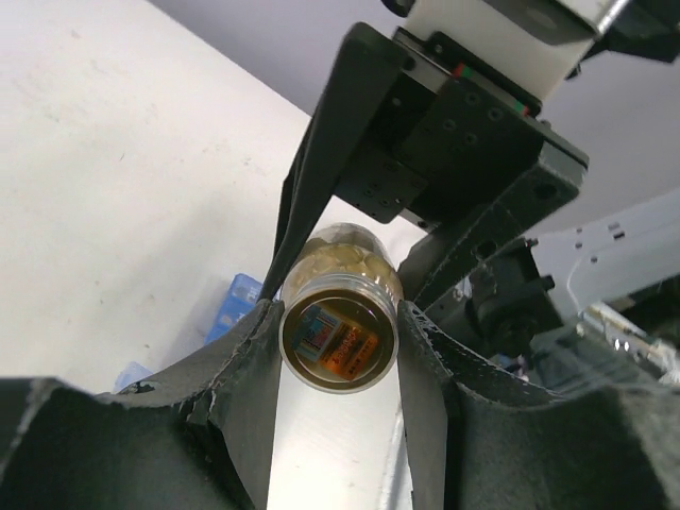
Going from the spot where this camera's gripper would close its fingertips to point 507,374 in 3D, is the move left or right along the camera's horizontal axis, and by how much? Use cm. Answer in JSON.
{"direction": "right", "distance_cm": 3.3}

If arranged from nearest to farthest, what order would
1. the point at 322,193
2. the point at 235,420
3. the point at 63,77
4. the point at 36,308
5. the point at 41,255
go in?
the point at 235,420 < the point at 322,193 < the point at 36,308 < the point at 41,255 < the point at 63,77

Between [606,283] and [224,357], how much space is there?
0.34 metres

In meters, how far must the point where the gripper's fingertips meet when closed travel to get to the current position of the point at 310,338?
0.02

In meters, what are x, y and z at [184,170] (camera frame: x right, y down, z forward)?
(-0.160, -0.091, 0.426)

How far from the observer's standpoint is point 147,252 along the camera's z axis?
1.146ft

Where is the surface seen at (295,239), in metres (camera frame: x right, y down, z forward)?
(-0.019, -0.008, 0.175)

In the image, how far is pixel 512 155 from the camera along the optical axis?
0.16 meters

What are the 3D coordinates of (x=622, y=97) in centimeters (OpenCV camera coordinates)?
(36.5, -21.0, 53.3)

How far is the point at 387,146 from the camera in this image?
0.19 m

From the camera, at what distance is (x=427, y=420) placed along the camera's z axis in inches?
3.63

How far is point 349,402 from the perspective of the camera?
363mm

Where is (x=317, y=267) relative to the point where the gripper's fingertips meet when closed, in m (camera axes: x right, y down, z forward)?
(-0.009, -0.015, 0.008)

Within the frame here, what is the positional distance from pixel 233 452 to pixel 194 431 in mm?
23

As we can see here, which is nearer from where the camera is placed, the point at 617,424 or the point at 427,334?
the point at 617,424

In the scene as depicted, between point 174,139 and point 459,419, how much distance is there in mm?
453

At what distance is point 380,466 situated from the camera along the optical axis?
0.34 m

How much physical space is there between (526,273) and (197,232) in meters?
0.30

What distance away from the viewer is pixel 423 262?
19.3 cm

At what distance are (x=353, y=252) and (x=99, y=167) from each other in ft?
1.04

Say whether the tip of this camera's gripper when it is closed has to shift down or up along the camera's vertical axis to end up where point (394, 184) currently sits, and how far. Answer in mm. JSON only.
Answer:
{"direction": "up", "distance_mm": 54}

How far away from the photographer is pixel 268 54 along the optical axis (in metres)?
0.62

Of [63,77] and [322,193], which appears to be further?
[63,77]

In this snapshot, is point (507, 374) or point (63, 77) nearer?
point (507, 374)

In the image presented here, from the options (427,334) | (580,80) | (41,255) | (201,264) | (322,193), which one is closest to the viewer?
(427,334)

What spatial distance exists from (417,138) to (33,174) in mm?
330

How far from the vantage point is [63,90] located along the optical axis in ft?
1.33
